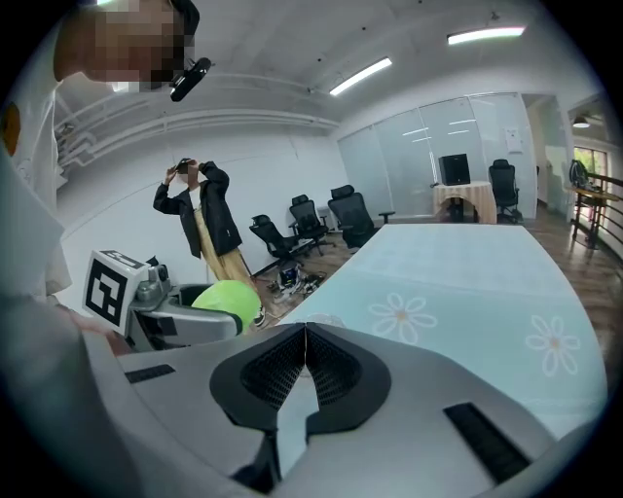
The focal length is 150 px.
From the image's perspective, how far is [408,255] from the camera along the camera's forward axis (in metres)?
0.52

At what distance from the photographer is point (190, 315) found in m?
0.11

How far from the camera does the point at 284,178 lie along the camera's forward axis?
2803 mm

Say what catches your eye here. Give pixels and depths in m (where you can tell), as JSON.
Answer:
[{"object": "cabbage", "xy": [230, 304], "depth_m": 0.153}, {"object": "dark jacket", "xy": [207, 219]}, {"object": "table", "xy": [467, 281]}]

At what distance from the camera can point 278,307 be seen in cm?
167.0

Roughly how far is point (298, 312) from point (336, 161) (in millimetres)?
4151

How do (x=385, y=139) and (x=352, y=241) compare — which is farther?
(x=385, y=139)

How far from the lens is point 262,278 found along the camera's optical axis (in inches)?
98.90

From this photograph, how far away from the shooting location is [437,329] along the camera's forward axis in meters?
0.23

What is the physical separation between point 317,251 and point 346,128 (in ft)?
10.68

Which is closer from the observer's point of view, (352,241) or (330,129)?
(352,241)

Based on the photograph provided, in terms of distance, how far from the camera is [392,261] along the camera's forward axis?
51.8 centimetres

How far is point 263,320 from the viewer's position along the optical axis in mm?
1532

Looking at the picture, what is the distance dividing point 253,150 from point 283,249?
6.458 ft

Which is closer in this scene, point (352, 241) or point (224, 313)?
point (224, 313)

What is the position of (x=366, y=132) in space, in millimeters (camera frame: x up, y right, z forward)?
(2749, 1324, 2887)

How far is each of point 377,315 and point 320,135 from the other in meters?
4.31

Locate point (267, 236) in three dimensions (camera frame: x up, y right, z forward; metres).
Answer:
(0.159, -0.683, 2.221)
